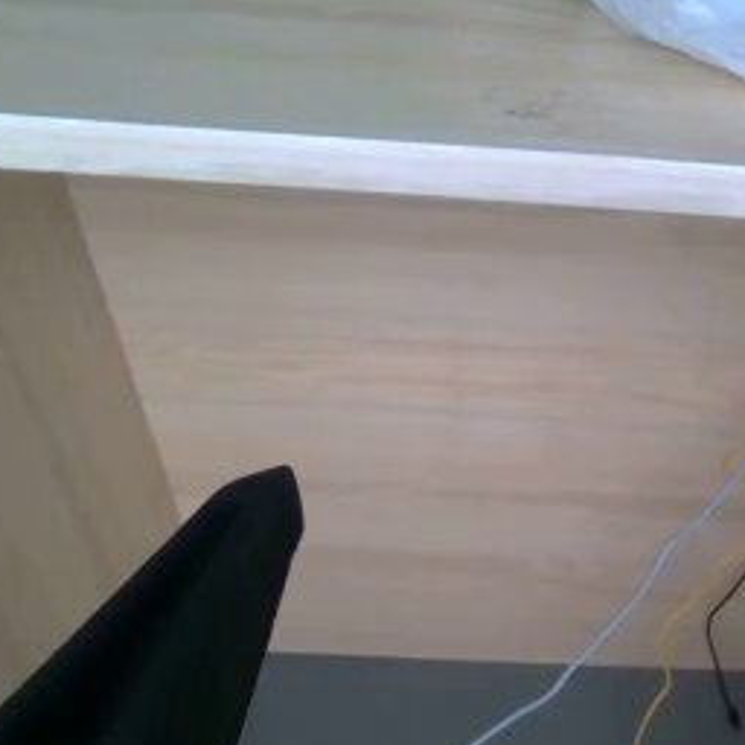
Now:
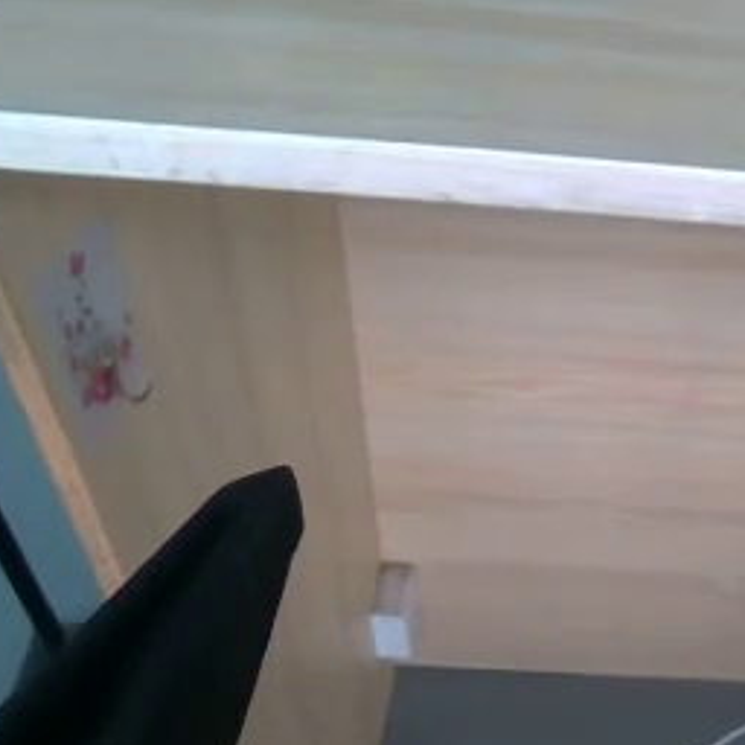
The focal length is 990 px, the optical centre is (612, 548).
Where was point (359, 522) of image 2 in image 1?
[136, 502]
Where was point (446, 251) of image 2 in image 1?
[182, 231]
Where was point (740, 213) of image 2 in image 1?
out of view
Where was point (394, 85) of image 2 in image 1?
out of view
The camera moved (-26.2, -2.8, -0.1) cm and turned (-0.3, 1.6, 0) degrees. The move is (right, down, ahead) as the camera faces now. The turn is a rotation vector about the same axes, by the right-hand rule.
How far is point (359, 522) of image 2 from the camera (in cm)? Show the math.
Match in image 1: (136, 502)
Lens distortion: small
With the camera's turn undone = (136, 502) rotated by (0.3, -1.6, 0) degrees = (101, 496)
Disparity in x = 101 - 359 = -258 px
Pixels from centre = 101 - 612 = -511 px
Depth = (focal length * move right - pixels from centre * move ahead) / disparity = (990 * (-26.2) - (-511) * (-0.1)) / (-258) = (-25938 - 51.1) / (-258) = -25989.1 / (-258) = 100.7 cm
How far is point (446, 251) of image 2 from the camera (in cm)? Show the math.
Match in image 1: (182, 231)
Lens distortion: small
With the camera's turn undone = (182, 231) rotated by (0.3, -1.6, 0) degrees = (148, 221)
Disparity in x = 148 - 446 = -298 px
Pixels from centre = 148 - 612 = -464 px
Depth = (focal length * move right - pixels from centre * move ahead) / disparity = (990 * (-26.2) - (-464) * (-0.1)) / (-298) = (-25938 - 46.4) / (-298) = -25984.4 / (-298) = 87.2 cm
